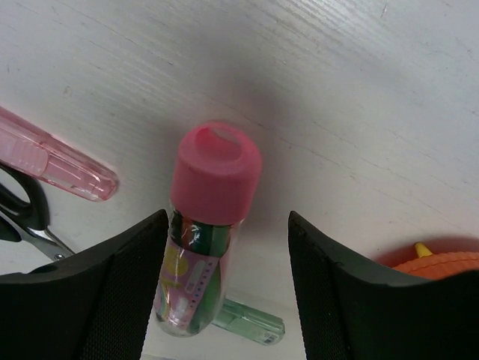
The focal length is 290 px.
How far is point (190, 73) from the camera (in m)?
0.143
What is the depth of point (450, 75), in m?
0.143
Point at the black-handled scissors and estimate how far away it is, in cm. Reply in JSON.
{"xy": [24, 220], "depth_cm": 18.5}
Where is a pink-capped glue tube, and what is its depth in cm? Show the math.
Pixel: (31, 150)
Edges: (40, 179), (62, 141)
Apparent size = √((62 - 40)² + (179 - 141)²) = 44 px
Actual size ≈ 2.4 cm
Distance = focal length × actual size / apparent size = 290 × 2.4 / 44 = 15.8 cm
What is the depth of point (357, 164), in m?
0.169
